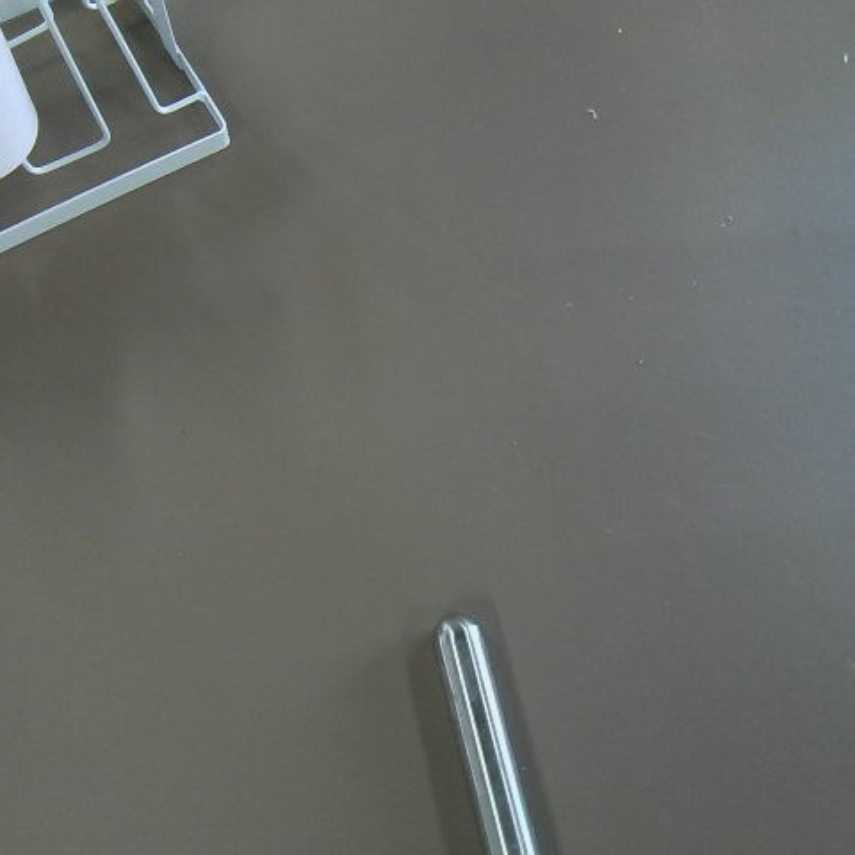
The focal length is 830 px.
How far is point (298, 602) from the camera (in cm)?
39.4
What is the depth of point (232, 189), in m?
0.446
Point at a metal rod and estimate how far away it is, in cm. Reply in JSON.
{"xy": [464, 651], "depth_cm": 38.5}
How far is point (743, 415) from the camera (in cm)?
44.7
